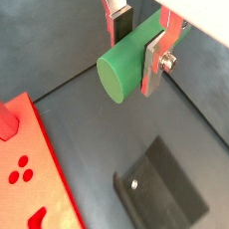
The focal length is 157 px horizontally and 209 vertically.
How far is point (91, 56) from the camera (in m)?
0.381
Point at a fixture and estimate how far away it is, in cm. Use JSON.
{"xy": [164, 188], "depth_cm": 28.2}
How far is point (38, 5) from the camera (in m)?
0.315
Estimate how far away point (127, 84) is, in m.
0.128
